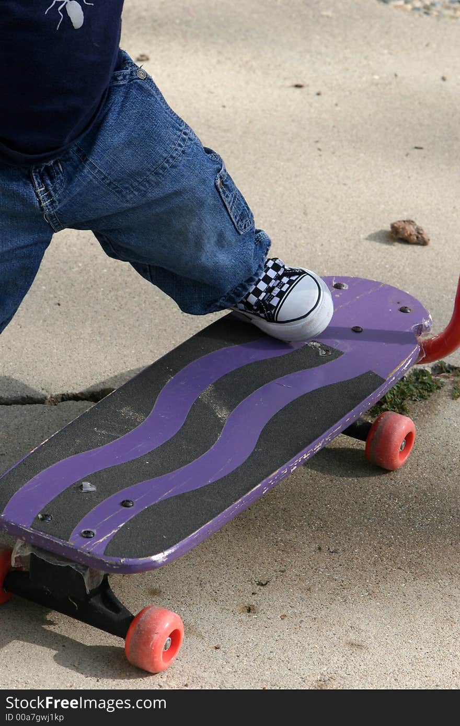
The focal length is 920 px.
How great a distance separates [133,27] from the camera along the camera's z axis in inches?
178

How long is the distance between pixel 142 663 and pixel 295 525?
0.52 metres

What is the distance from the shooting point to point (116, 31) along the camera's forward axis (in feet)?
5.45

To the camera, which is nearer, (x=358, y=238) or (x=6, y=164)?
(x=6, y=164)

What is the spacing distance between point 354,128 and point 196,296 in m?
2.02

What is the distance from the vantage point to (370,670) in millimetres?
1599

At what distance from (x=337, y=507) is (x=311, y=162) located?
192 centimetres

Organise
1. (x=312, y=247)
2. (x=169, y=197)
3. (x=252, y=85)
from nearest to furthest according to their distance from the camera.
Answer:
1. (x=169, y=197)
2. (x=312, y=247)
3. (x=252, y=85)

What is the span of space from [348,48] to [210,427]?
3210mm

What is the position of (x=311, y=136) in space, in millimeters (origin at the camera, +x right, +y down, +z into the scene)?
(332, -925, 3768)

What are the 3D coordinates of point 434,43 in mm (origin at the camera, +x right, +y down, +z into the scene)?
(1015, -1592, 4590)

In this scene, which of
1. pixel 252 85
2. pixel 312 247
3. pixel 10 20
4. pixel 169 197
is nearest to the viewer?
pixel 10 20

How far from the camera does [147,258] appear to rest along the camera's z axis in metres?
1.96

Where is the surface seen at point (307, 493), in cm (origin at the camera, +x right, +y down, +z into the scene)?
(17, 29, 205)

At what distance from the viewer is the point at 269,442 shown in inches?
70.7

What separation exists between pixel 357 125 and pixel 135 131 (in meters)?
2.30

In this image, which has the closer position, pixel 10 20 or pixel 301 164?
pixel 10 20

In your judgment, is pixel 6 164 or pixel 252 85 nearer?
pixel 6 164

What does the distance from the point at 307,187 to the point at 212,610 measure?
6.74 ft

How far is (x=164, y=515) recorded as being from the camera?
1572 millimetres

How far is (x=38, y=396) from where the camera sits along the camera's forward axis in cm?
233

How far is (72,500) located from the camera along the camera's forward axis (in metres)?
1.59

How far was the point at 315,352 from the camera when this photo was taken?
6.93 feet
